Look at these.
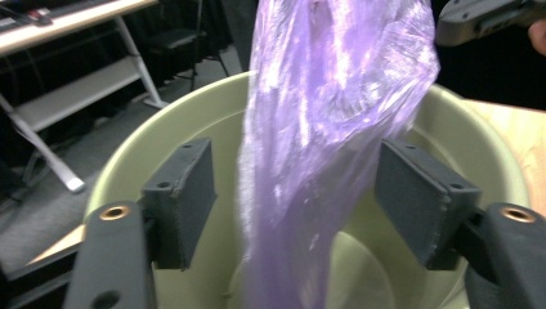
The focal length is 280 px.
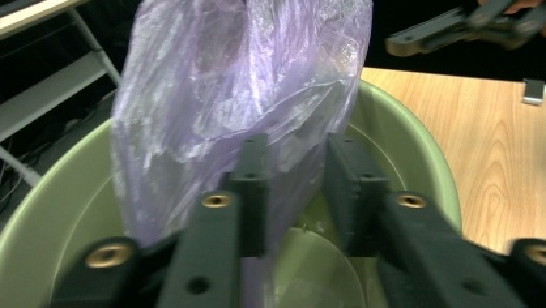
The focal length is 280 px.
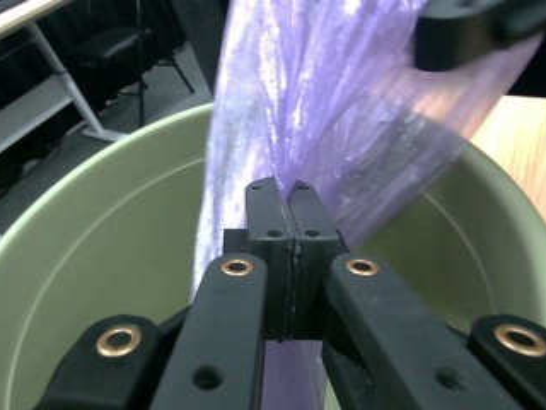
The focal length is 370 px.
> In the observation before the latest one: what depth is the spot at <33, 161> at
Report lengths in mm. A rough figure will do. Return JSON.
{"estimate_mm": 1666}
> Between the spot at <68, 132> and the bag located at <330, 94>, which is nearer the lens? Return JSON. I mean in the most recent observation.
{"estimate": "bag located at <330, 94>"}
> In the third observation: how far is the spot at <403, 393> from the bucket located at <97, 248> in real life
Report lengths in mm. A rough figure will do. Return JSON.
{"estimate_mm": 191}
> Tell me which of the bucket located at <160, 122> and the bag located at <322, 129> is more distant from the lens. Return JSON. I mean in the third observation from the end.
{"estimate": "bucket"}
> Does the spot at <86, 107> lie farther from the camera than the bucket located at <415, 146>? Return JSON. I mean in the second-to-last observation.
{"estimate": true}
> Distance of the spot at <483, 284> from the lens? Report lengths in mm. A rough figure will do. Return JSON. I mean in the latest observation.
{"estimate_mm": 137}
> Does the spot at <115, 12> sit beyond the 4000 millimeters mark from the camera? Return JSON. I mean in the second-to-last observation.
{"estimate": false}
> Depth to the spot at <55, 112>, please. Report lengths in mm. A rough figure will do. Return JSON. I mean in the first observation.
{"estimate_mm": 1572}
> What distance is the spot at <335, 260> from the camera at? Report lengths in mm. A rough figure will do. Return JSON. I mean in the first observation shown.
{"estimate_mm": 301}
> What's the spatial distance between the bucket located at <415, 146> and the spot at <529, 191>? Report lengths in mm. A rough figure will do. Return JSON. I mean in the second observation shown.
{"estimate_mm": 283}
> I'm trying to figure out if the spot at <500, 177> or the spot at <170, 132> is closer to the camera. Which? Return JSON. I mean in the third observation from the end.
{"estimate": "spot at <500, 177>"}
